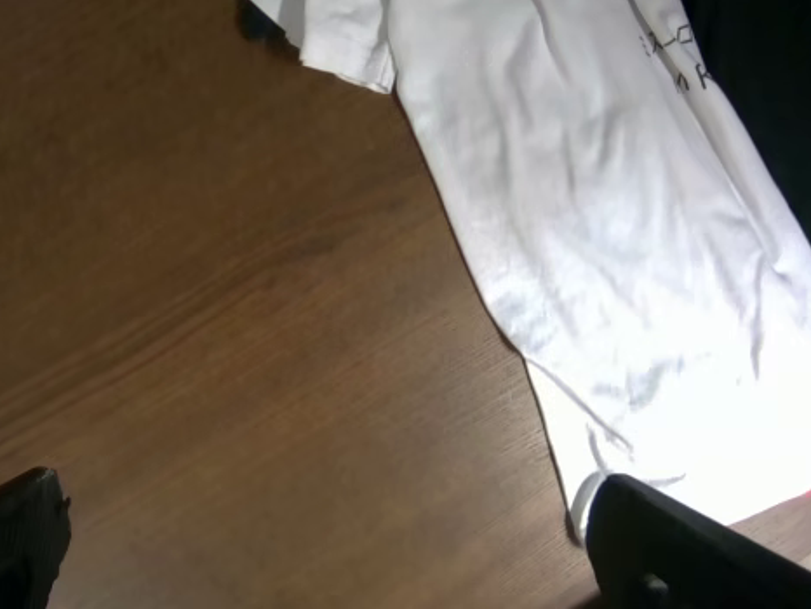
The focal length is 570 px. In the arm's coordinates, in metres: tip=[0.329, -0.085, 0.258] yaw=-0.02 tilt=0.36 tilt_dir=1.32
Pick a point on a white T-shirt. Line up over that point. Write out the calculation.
White T-shirt: at (709, 373)
Going straight down, the gripper lands at: (292, 317)
Gap right in the picture ≈ 0.282 m
Gap up in the picture ≈ -0.037 m
Picture right, in the arm's axes = (cos(yaw), sin(yaw)) = (cos(-0.02), sin(-0.02)) = (1.000, -0.020)
Picture up, in the arm's axes = (-sin(yaw), cos(yaw)) = (0.020, 1.000)
Move = gap right · picture right + gap up · picture up = 0.282 · (1.000, -0.020) + (-0.037) · (0.020, 1.000) = (0.281, -0.043) m
New position = tip + move = (0.329, -0.085) + (0.281, -0.043) = (0.610, -0.128) m
Length of the move = √(0.281² + (-0.043)²) = 0.284 m
Lined up before the move (within 0.02 m)? 0.284 ≥ 0.02, so no
